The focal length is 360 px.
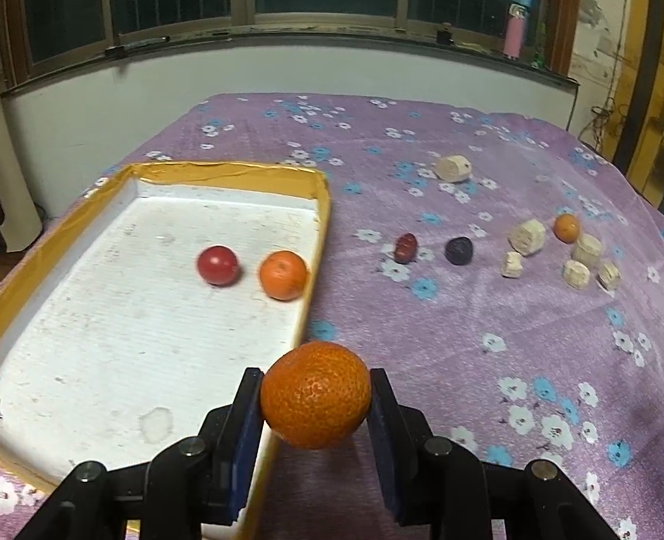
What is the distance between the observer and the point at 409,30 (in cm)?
113.2

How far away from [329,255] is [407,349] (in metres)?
0.107

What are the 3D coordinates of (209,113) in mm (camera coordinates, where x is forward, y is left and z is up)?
(569, 213, 279)

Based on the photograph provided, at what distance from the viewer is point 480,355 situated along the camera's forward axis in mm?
224

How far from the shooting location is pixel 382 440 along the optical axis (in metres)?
0.086

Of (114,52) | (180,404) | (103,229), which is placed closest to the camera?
(180,404)

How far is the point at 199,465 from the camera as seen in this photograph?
2.71 inches

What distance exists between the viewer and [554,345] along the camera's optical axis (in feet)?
0.758

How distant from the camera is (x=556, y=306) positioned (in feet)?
0.855

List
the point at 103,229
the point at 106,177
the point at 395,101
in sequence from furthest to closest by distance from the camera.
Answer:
the point at 395,101 → the point at 106,177 → the point at 103,229

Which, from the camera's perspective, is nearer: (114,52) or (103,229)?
(103,229)

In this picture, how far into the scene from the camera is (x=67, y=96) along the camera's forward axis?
117.4cm

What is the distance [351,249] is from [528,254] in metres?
0.170

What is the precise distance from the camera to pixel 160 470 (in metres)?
0.064

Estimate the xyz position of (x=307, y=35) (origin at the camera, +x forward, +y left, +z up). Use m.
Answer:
(1.098, 0.078, 0.842)

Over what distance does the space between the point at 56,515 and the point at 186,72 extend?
1.487m

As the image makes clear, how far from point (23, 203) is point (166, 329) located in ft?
6.086

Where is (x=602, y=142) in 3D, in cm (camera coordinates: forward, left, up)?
(117.9, -119.4, 56.7)

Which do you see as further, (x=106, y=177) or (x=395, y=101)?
(x=395, y=101)

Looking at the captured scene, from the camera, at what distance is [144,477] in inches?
2.63

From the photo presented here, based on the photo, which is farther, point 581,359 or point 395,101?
point 395,101

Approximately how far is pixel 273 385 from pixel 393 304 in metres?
0.169

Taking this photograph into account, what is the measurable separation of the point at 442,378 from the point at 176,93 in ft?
4.767
